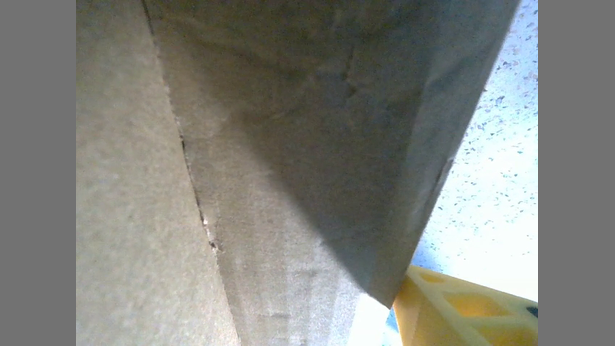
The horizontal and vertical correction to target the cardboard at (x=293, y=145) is 0.00 m left and 0.05 m up.
